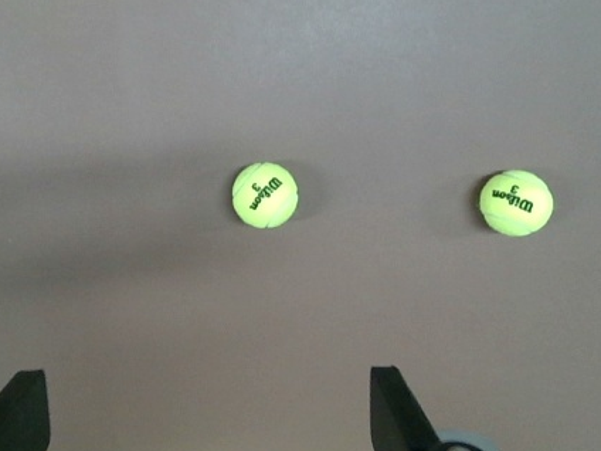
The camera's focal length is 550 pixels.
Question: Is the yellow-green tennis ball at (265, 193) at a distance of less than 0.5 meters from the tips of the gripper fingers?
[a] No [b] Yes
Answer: [b] Yes

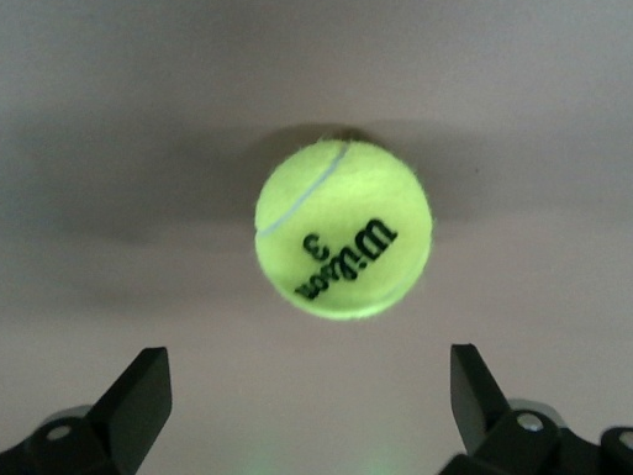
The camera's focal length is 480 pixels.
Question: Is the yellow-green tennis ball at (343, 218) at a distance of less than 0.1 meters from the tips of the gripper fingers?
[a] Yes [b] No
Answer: [a] Yes

